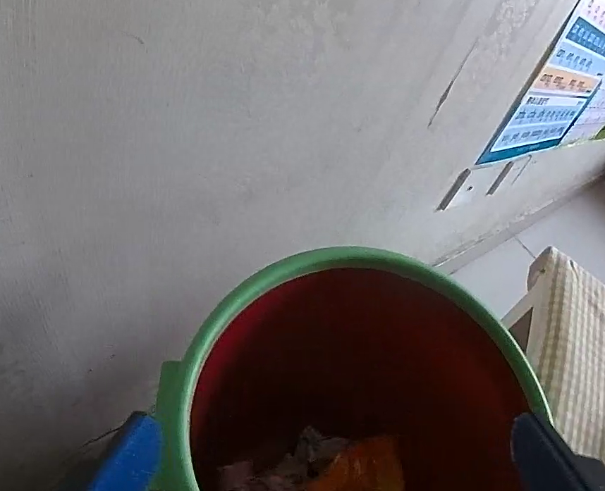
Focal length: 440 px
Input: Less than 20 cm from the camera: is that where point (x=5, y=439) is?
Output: no
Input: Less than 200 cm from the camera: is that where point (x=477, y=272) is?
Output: yes
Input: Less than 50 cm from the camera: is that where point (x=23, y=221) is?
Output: yes
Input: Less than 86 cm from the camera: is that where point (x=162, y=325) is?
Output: yes
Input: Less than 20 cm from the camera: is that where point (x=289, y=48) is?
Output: no
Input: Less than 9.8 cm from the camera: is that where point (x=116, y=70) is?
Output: no
